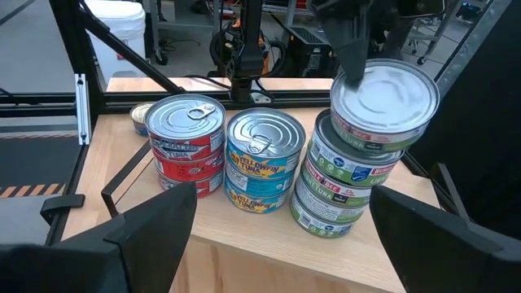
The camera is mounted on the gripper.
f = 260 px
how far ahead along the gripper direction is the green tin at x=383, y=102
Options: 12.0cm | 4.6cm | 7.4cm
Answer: 12.0cm
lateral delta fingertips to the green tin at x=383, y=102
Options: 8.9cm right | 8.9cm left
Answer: 8.9cm right
